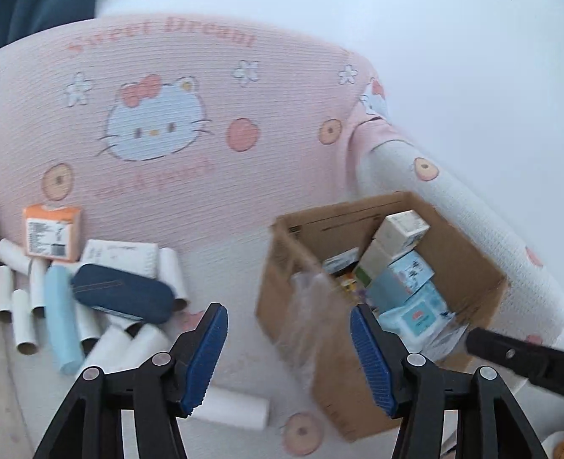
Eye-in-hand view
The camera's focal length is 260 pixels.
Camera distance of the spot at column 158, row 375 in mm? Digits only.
64
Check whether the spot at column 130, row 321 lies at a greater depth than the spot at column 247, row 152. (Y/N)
N.
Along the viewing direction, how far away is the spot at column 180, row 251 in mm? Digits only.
462
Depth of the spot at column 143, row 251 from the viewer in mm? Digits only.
378
